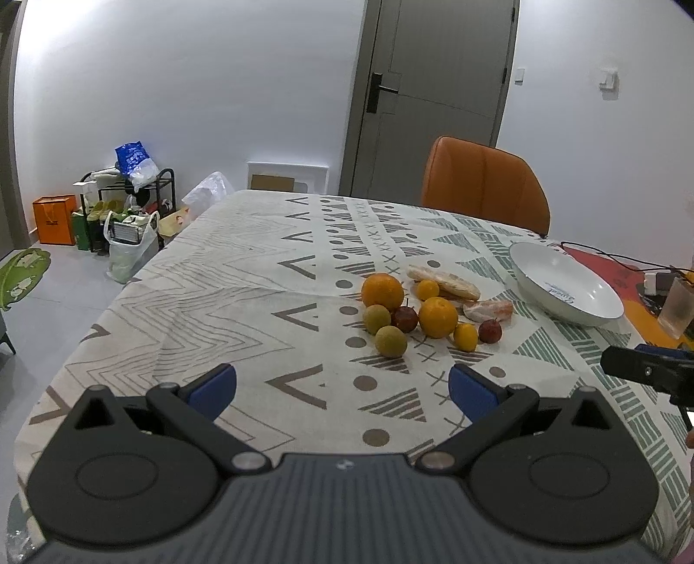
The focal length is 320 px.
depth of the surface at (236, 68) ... 4 feet
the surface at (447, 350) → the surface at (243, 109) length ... 6 feet
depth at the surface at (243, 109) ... 5 feet
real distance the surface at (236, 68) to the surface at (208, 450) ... 6 feet
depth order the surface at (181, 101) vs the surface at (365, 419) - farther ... The surface at (181, 101)
